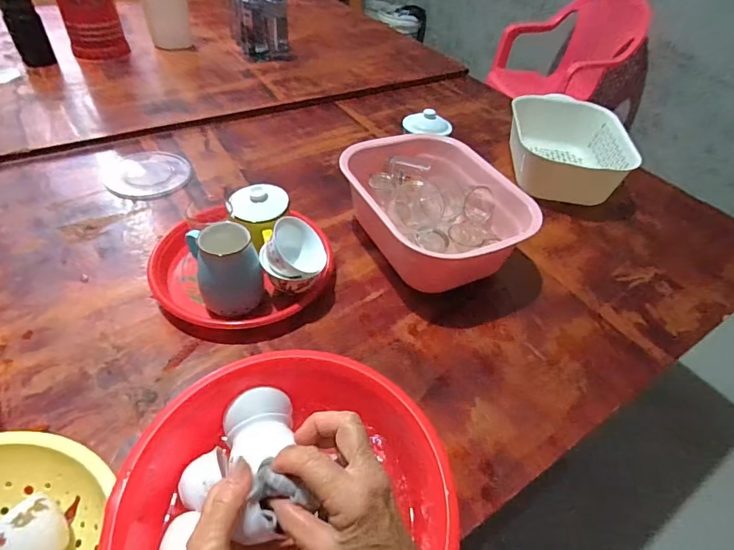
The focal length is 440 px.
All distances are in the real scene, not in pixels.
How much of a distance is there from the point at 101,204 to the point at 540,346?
73.1 centimetres

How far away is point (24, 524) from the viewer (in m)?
0.360

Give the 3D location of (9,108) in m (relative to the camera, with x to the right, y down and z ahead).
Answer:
(-0.722, -0.337, 0.885)

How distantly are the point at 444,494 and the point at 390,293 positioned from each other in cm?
31.9

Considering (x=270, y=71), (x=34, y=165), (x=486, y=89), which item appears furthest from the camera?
(x=486, y=89)

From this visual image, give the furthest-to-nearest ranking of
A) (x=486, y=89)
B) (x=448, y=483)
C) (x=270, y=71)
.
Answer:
1. (x=486, y=89)
2. (x=270, y=71)
3. (x=448, y=483)

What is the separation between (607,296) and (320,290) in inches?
17.44

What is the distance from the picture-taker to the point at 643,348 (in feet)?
1.967

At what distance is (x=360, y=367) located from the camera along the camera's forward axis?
1.441 ft

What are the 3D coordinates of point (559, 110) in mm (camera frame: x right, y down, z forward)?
(414, -354, 941)

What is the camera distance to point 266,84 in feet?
3.488

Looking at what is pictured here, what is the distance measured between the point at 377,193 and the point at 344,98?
0.474 meters

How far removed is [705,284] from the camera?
0.698 metres

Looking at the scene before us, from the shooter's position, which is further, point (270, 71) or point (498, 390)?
point (270, 71)

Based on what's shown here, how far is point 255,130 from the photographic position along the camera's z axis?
942mm

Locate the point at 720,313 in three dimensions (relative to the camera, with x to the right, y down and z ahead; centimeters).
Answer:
(52.8, 5.7, 65.5)

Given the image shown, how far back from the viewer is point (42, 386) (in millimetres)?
502

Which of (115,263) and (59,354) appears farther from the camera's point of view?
(115,263)

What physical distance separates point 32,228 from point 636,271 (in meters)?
0.971

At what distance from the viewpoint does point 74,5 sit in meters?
1.007

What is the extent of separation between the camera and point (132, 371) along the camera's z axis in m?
0.527

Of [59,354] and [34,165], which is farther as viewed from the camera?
[34,165]

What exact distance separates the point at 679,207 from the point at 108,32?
1337 mm
